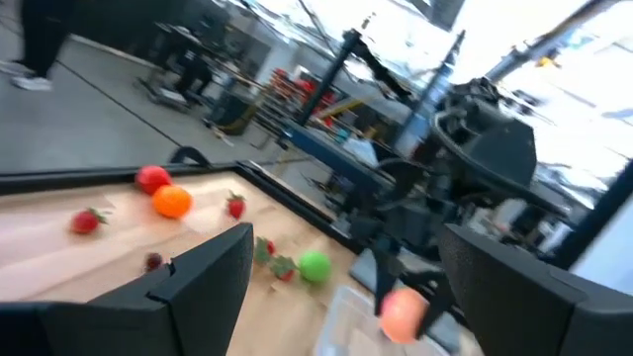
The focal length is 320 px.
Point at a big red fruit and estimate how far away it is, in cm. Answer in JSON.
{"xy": [152, 176], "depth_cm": 48.6}
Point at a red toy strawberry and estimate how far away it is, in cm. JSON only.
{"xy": [235, 207], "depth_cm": 58.5}
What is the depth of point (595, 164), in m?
3.772
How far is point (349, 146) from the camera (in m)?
1.350
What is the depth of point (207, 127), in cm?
400.1
